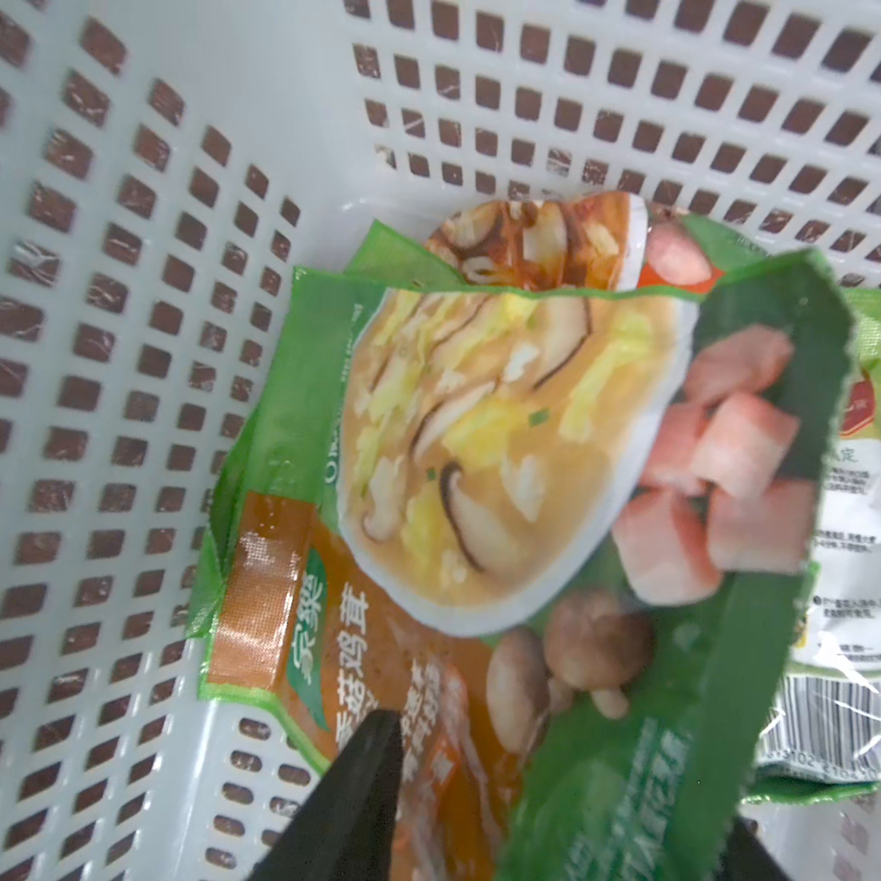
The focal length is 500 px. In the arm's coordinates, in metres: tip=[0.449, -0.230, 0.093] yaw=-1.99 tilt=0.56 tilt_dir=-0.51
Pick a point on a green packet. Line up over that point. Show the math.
Green packet: at (564, 603)
Going straight down, the gripper lands at: (511, 727)
Gap right in the picture: about 0.007 m
Gap up in the picture: about 0.026 m
Picture right, in the arm's axes = (cos(yaw), sin(yaw)) = (cos(-1.99), sin(-1.99)) = (-0.407, -0.913)
Picture up, in the arm's axes = (-sin(yaw), cos(yaw)) = (0.913, -0.407)
Move = gap right * picture right + gap up * picture up = 0.007 * (-0.407, -0.913) + 0.026 * (0.913, -0.407) = (0.021, -0.017) m
Target = tip + move = (0.449, -0.230) + (0.021, -0.017) = (0.470, -0.247) m
Length of the move = sqrt(0.021^2 + (-0.017)^2) = 0.027 m
Already lined up (within 0.02 m)? 0.027 >= 0.02, so no
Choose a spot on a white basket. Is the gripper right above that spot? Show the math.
White basket: at (23, 407)
Going straight down, the gripper lands at: (511, 727)
Gap right in the picture: about -0.086 m
Gap up in the picture: about 0.056 m
Picture right, in the arm's axes = (cos(yaw), sin(yaw)) = (cos(-1.99), sin(-1.99)) = (-0.407, -0.913)
Picture up, in the arm's axes = (-sin(yaw), cos(yaw)) = (0.913, -0.407)
Move = gap right * picture right + gap up * picture up = -0.086 * (-0.407, -0.913) + 0.056 * (0.913, -0.407) = (0.086, 0.056) m
Target = tip + move = (0.449, -0.230) + (0.086, 0.056) = (0.535, -0.174) m
Length of the move = sqrt(0.086^2 + 0.056^2) = 0.103 m
Lined up (within 0.02 m)? 0.103 >= 0.02, so no
